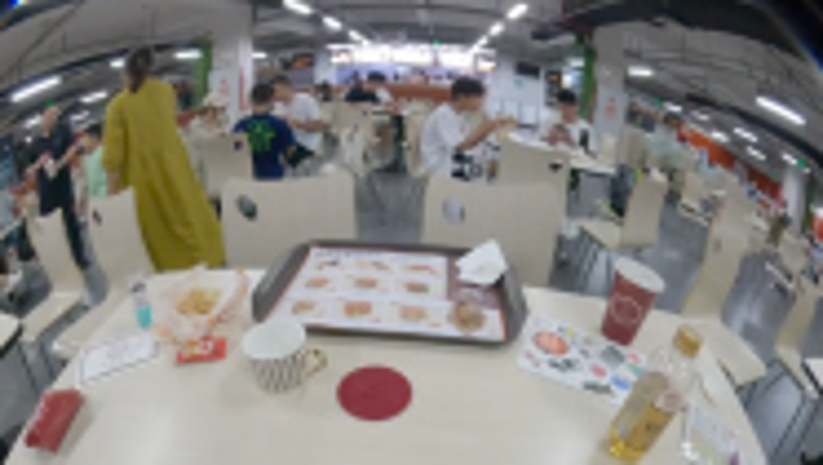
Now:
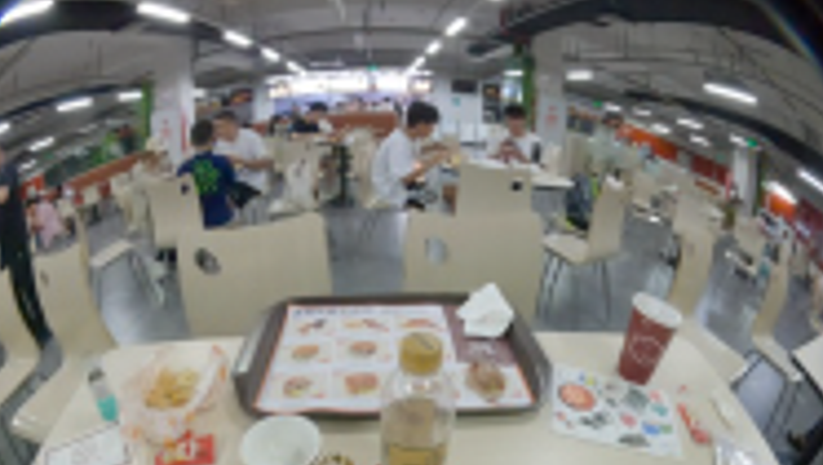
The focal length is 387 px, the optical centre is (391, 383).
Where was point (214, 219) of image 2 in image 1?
[264, 175]
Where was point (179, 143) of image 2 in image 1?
[237, 102]
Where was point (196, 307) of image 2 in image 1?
[234, 248]
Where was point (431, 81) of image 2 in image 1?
[494, 61]
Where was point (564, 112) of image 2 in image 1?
[623, 106]
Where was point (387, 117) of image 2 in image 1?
[447, 92]
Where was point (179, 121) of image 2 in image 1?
[237, 81]
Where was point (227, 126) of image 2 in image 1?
[283, 89]
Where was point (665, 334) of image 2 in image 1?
[645, 296]
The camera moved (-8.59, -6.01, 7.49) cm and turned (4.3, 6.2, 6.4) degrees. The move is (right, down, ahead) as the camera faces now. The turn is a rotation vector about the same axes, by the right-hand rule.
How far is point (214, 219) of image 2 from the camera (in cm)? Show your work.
Match in image 1: (264, 175)
Lens distortion: too large to triangulate
Estimated depth ≈ 206.8 cm
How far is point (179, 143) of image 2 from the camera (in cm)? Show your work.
Match in image 1: (237, 102)
Lens distortion: too large to triangulate
Estimated depth ≈ 464.3 cm
